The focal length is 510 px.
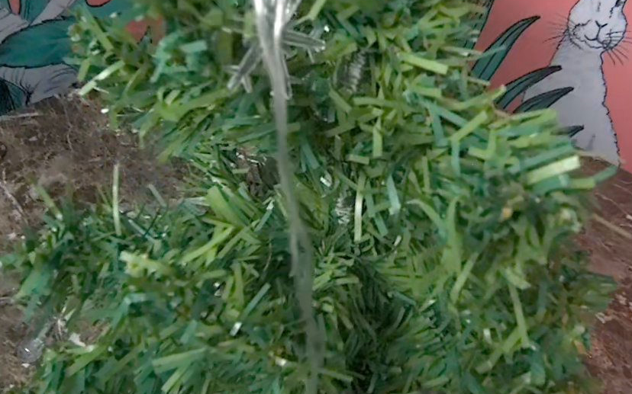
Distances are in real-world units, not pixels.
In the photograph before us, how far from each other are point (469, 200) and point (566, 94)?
1.916ft

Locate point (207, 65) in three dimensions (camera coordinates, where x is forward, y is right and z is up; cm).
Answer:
(11.4, -2.3, 2.8)

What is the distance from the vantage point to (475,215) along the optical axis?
108 mm

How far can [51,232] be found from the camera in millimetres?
161

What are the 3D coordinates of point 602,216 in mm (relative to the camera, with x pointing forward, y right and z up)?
(517, 306, -18)

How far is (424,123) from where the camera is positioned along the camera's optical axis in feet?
0.39

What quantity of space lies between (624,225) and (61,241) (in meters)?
0.53

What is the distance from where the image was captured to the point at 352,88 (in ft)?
0.43

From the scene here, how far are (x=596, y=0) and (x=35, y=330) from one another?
24.29 inches

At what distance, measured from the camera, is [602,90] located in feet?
1.86

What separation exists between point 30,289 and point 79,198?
0.43m

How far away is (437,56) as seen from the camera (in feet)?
0.39

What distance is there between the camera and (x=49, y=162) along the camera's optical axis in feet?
1.92

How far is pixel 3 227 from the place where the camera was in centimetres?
52.7

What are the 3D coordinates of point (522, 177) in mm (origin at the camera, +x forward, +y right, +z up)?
(103, 44, 4)

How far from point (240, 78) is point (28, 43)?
0.68m

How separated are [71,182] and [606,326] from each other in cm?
53.1

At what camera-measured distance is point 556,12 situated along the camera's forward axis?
56.2cm
